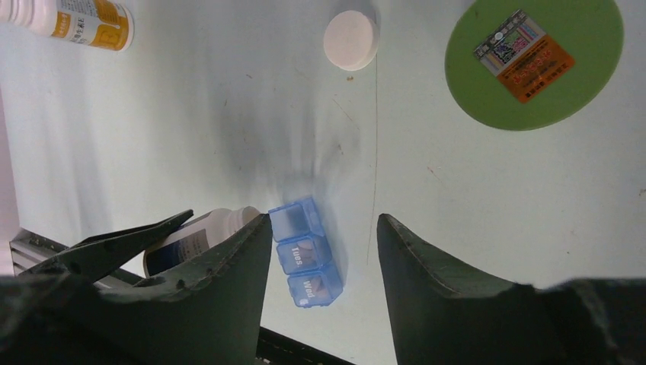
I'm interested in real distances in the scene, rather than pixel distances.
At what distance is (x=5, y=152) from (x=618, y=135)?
0.85m

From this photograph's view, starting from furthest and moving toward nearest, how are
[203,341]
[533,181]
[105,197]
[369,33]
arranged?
[105,197], [369,33], [533,181], [203,341]

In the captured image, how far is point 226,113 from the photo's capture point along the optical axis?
1.018 ft

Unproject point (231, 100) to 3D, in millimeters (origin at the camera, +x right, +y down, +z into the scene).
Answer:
(-87, -78, 305)

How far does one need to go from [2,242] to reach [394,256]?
81.0 cm

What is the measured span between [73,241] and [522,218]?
59.5cm

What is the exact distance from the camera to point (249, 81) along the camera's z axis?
292 mm

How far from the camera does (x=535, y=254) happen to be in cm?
20.2

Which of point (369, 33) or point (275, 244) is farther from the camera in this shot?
point (275, 244)

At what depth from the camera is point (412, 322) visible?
0.299 ft

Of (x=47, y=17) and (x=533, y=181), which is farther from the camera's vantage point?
(x=47, y=17)

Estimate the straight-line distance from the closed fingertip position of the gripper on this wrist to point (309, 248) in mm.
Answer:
117

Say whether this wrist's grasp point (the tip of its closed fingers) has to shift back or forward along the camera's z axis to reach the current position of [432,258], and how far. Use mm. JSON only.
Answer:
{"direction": "back", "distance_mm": 57}

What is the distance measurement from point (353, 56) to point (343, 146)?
0.216 ft

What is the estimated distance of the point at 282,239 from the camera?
273 mm

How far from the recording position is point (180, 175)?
0.35m

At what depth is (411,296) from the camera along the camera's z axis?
9.2 centimetres

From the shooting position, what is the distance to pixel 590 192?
184 millimetres

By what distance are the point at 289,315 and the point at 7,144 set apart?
650mm

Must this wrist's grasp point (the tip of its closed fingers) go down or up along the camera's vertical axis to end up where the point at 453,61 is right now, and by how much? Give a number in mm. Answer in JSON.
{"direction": "up", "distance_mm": 60}

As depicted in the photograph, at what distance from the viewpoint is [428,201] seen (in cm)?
23.0

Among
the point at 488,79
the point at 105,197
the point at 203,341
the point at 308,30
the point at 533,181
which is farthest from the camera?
the point at 105,197

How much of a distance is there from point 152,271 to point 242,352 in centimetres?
16.4

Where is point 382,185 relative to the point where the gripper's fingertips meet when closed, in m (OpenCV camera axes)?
(0.043, -0.016, 0.096)

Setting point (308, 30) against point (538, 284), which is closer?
point (538, 284)

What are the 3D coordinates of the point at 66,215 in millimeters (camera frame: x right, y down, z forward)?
(-399, 49, 499)

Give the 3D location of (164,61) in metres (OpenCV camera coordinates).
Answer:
(-0.170, -0.129, 0.342)
